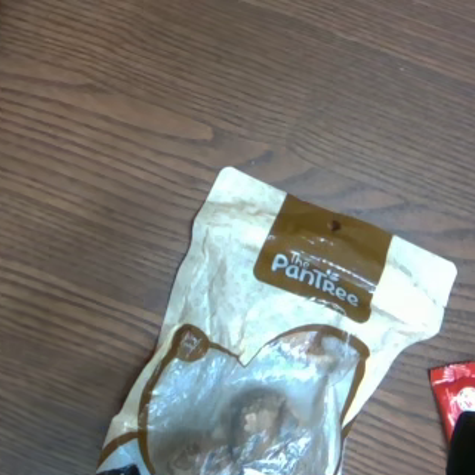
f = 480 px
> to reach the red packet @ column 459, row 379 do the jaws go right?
Yep.
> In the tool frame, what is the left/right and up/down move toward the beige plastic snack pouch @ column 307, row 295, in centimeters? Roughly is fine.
6 centimeters to the right, then 6 centimeters down.
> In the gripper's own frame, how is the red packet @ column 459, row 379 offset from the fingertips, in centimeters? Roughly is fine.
16 centimeters to the right, then 12 centimeters down, then 16 centimeters forward.
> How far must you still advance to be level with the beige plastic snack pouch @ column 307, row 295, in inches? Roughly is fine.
6 inches.
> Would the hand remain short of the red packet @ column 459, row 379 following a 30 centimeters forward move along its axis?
Nope.
